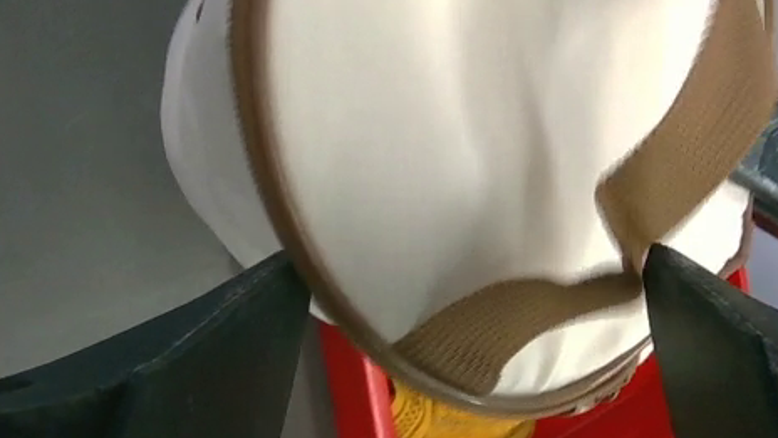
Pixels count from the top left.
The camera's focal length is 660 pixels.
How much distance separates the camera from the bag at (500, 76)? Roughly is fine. 15cm
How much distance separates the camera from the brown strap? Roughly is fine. 14cm
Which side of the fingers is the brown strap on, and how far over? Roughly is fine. Right 5cm
